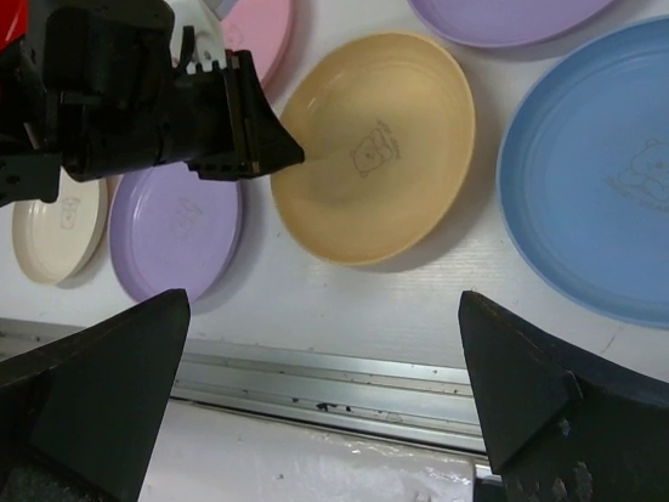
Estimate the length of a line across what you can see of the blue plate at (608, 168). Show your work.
Physical size ≈ 18.8 cm
Edges: (607, 35), (607, 314)
Size in the image = 314 − 35 = 279 px
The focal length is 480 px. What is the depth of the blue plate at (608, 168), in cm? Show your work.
Depth = focal length × physical size / size in the image = 480 × 18.8 / 279 = 32.3 cm
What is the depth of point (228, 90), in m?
0.343
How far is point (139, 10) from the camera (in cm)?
25.4
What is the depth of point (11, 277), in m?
0.696
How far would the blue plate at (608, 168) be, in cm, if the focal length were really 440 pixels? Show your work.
Depth = focal length × physical size / size in the image = 440 × 18.8 / 279 = 29.6 cm
